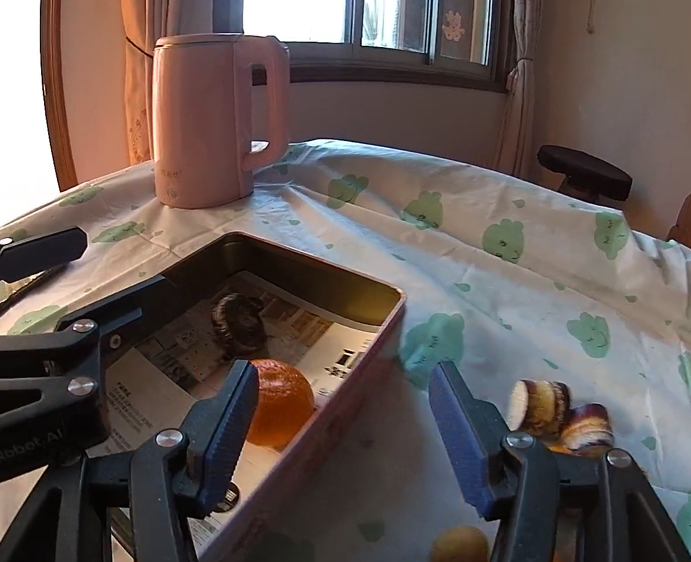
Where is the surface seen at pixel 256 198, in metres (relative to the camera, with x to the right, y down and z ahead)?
(-0.112, -0.104, 0.437)

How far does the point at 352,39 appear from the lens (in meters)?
1.22

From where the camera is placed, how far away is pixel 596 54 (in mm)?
1520

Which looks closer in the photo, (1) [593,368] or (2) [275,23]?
(1) [593,368]

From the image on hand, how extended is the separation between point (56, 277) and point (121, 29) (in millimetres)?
857

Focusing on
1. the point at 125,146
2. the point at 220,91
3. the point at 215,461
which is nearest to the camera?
the point at 215,461

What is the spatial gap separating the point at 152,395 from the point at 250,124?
340 millimetres

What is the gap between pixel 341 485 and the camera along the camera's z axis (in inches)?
6.17

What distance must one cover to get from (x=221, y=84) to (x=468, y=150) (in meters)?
1.85

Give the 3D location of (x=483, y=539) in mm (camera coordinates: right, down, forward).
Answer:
(58, 109, 115)

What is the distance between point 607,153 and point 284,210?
91.49 inches

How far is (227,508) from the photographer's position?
14.0 cm

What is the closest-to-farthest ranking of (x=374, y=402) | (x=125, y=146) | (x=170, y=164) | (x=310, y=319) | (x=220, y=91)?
(x=374, y=402)
(x=310, y=319)
(x=220, y=91)
(x=170, y=164)
(x=125, y=146)

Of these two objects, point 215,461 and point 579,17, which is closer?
point 215,461

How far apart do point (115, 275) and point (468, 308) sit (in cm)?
30.8

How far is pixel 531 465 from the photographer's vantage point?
6.4 cm

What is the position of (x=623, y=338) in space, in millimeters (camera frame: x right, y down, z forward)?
(244, 52, 244)

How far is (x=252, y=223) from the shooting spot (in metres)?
0.37

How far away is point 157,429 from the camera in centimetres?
17.1

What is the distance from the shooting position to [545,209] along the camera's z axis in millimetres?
332

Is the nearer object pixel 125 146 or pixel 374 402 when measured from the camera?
pixel 374 402

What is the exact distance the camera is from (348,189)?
40.4cm

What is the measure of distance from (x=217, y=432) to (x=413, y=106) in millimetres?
1702
